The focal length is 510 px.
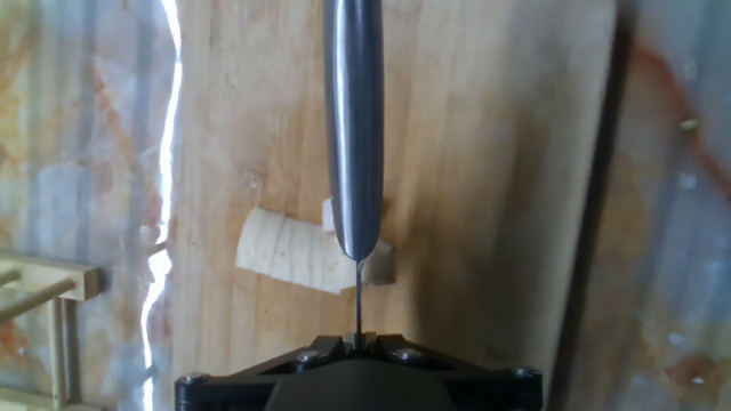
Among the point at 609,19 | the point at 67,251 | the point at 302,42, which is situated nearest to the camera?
the point at 609,19

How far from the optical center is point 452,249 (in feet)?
0.958

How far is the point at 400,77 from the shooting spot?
0.282 m

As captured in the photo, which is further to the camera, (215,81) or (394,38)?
(215,81)

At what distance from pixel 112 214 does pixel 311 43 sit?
0.601 ft

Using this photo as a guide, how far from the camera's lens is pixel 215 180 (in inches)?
12.41

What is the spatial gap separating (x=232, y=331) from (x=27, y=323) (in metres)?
0.174

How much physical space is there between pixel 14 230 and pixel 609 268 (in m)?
0.399

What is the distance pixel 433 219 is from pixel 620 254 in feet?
0.349

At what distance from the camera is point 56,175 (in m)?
0.356

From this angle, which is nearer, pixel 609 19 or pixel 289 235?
pixel 609 19

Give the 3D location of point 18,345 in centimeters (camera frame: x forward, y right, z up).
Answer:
(38.9, -26.4, -10.9)

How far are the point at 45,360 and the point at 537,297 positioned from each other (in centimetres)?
35.6

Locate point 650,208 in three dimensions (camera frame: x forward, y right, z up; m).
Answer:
(0.283, 0.154, -0.004)

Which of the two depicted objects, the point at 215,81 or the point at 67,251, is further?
the point at 67,251

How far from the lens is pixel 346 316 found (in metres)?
0.313

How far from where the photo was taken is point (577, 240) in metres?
0.294

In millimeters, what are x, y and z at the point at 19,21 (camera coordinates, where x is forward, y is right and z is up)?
(341, -231, 119)

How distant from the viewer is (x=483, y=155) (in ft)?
0.917

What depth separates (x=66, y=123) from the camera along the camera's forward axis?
34.7 centimetres

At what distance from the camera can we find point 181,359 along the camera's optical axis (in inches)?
13.55

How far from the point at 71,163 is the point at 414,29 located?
0.247 meters

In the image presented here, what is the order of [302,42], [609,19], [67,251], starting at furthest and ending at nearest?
[67,251]
[302,42]
[609,19]
